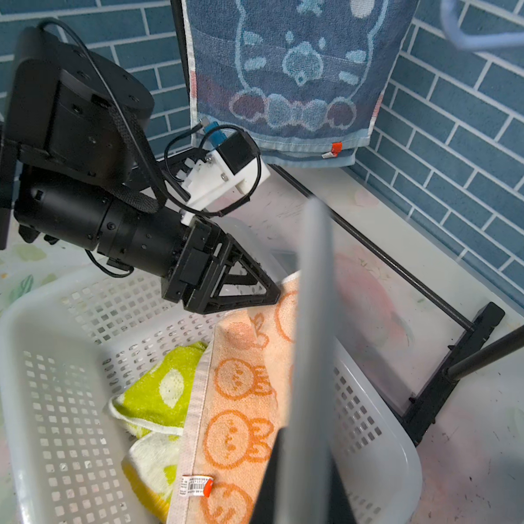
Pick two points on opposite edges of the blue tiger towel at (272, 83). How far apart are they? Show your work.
Actual size: about 23.3 cm
Endpoints: (190, 83), (385, 83)
Size in the image = 385 - 190 = 195 px
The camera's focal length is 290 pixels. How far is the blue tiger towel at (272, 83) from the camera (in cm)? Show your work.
Depth = focal length * actual size / size in the image = 290 * 23.3 / 195 = 34.7 cm
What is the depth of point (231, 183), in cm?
24.6
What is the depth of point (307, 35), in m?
0.31
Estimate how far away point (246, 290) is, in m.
0.30
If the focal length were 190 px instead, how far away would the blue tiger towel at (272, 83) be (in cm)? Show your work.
Depth = focal length * actual size / size in the image = 190 * 23.3 / 195 = 22.7 cm
